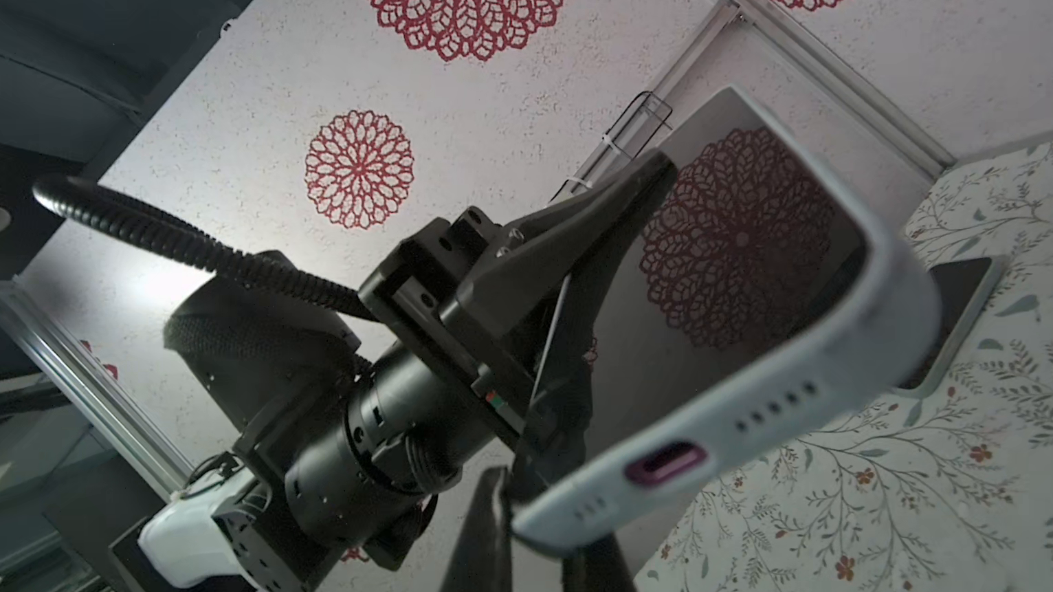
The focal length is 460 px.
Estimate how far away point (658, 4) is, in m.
0.711
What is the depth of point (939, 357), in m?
0.403
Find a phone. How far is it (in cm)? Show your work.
Position in the image: (762, 315)
Edge pixels: (515, 533), (851, 191)
Apparent span = sqrt((851 - 515)**2 + (533 - 191)**2) = 479 px
True span ~ 7.1 cm
Distance = focal length * true span / apparent span = 460 * 7.1 / 479 = 6.8 cm
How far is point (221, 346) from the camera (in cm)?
18.3
